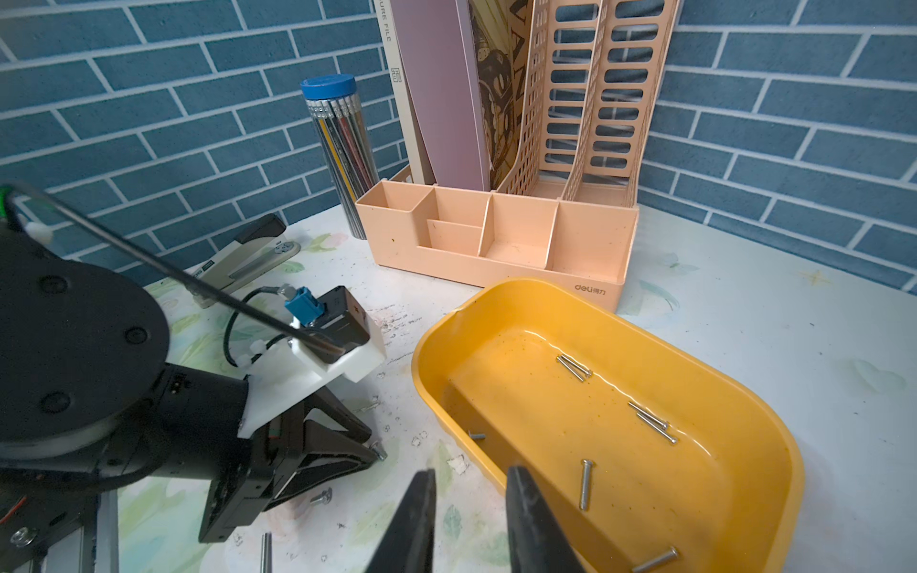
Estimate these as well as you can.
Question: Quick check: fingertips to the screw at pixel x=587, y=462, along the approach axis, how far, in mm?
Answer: 113 millimeters.

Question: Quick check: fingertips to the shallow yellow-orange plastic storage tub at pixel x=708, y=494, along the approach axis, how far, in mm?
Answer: 92 millimeters.

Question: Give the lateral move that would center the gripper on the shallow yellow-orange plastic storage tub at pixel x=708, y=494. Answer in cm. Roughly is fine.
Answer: Right by 18 centimeters.

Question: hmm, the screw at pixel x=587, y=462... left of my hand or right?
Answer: Right.

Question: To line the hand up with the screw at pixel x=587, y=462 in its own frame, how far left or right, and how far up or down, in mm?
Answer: Right by 98 millimeters; down by 137 millimeters.

